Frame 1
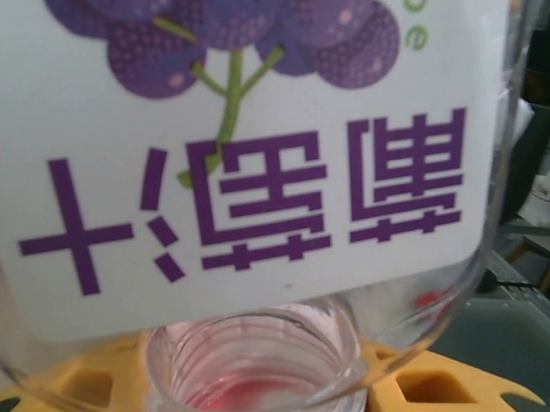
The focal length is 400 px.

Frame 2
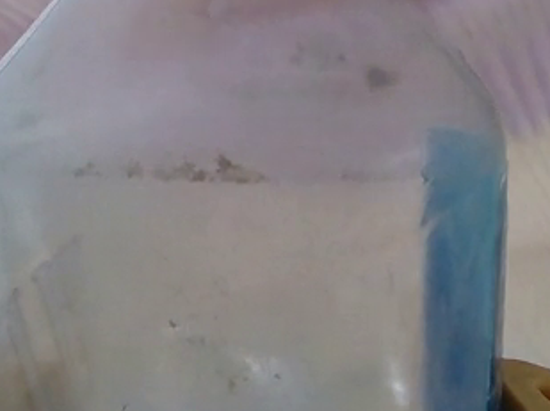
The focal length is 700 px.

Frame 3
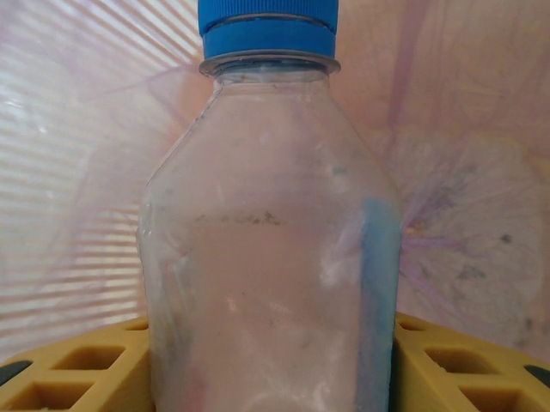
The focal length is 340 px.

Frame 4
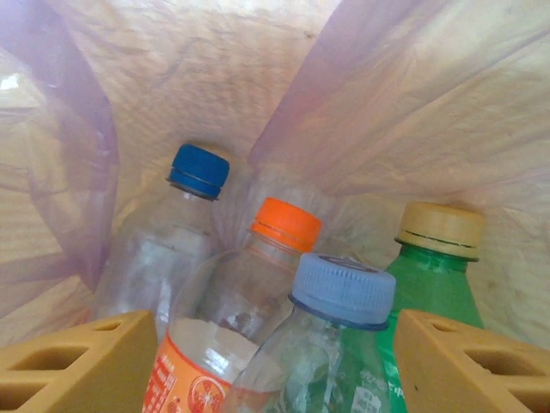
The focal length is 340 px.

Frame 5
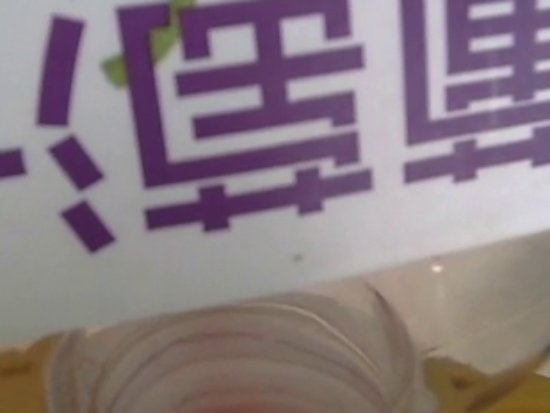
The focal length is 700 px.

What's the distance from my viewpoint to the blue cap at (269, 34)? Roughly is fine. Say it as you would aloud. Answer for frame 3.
three inches
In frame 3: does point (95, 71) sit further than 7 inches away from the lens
yes
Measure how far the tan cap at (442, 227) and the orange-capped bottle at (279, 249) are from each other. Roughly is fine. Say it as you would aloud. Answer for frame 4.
three inches
